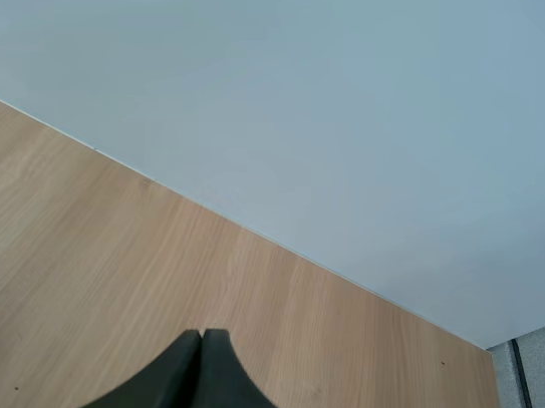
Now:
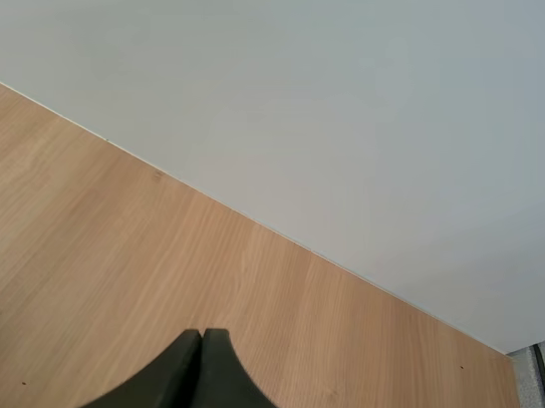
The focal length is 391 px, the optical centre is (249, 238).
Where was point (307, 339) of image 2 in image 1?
[292, 339]
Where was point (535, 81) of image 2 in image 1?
[500, 92]
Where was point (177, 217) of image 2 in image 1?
[164, 223]
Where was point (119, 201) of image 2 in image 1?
[108, 209]
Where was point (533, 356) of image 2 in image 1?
[511, 350]
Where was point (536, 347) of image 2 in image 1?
[514, 342]
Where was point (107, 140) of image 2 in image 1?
[95, 149]
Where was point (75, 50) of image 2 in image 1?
[62, 63]
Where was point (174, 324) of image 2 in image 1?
[162, 327]
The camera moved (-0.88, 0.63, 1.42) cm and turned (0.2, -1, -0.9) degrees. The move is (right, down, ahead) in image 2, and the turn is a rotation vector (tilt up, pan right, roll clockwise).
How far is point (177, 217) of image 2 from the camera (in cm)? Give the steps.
In image 1: (164, 223)
Lens distortion: small
With the camera's turn undone = (164, 223) rotated by (-0.2, 1, 0.9) degrees = (171, 223)
Shift in x = 171 - 177 = -6 px, too small to triangulate
Estimated depth ≈ 44.4 cm
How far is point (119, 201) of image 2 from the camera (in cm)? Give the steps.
In image 1: (108, 209)
Lens distortion: small
With the camera's turn undone = (108, 209) rotated by (-0.2, 1, 0.9) degrees = (116, 208)
Shift in y = 208 - 201 = 7 px, too small to triangulate
Estimated depth ≈ 42.3 cm
